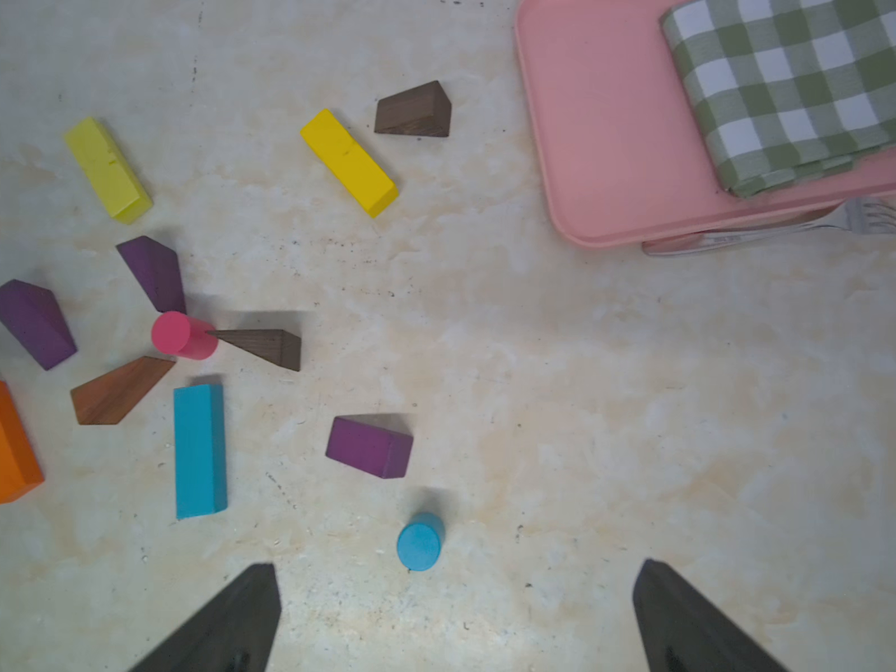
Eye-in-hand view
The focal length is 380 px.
Would the horizontal pixel coordinate of the centre be larger than that of the pink cylinder located at (x=177, y=332)?
yes
Seen by the camera, which item is not farther left, the blue cylinder located at (x=420, y=540) or the teal bar located at (x=200, y=402)?
the blue cylinder
From the camera's view, which way would the pink cylinder located at (x=177, y=332) have to be slid to move it away from the gripper, left or right?
left
A lid slides in horizontally and hides the blue cylinder located at (x=420, y=540) only after hiding the teal bar located at (x=200, y=402). From which side of the image does it enter: right or left?
left
If a loop walks image rows from top to bottom, which of the blue cylinder located at (x=420, y=540) or the teal bar located at (x=200, y=402) does it hit first?
the teal bar
